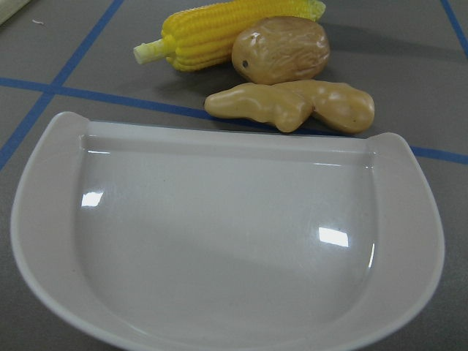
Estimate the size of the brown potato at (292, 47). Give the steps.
Actual span: about 8.2 cm
Edge pixels: (232, 56), (327, 42)
Span in pixels = sqrt((327 - 232)^2 + (56 - 42)^2) = 96 px
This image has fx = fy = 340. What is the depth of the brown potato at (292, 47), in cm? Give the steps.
Depth = focal length * actual span / span in pixels = 340 * 8.2 / 96 = 29.0 cm
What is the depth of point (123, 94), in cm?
28.8
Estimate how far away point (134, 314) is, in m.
0.185
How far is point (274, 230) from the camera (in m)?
0.221
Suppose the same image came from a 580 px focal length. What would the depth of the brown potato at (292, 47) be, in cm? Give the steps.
Depth = focal length * actual span / span in pixels = 580 * 8.2 / 96 = 49.5 cm
